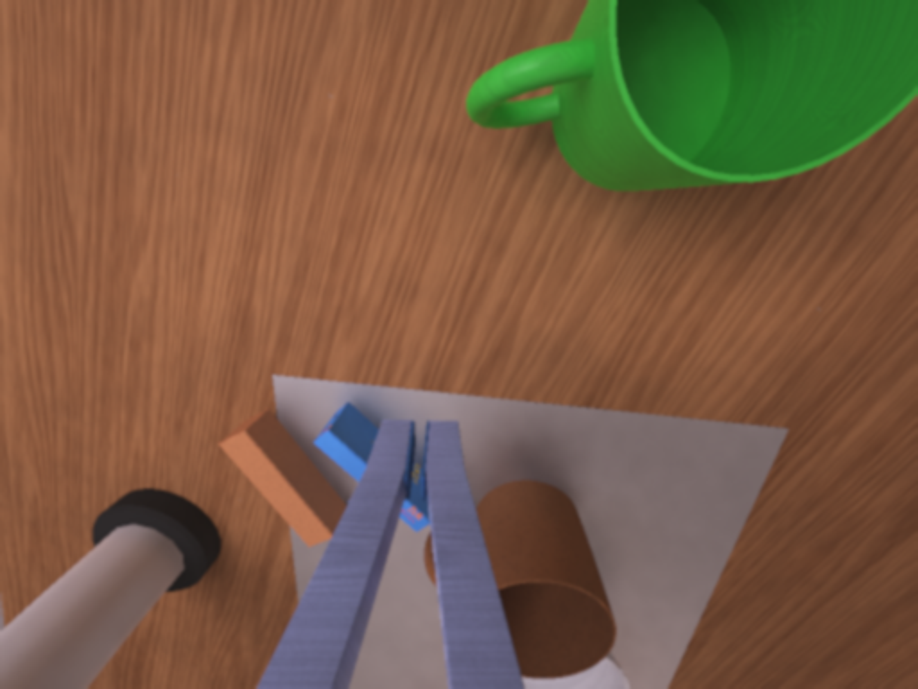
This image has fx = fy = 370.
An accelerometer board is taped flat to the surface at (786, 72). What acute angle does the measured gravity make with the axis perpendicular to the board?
89 deg
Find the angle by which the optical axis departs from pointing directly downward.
21 deg
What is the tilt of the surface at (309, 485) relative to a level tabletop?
90 deg
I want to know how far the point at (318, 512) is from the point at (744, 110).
31.8 cm
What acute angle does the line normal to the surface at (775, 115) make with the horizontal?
1 deg
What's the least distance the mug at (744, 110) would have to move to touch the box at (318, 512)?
21.2 cm
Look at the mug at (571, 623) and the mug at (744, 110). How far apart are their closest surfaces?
18.5 cm
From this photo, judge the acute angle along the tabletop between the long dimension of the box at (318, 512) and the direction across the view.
61 deg
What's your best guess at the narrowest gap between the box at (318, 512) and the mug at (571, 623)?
6.7 cm
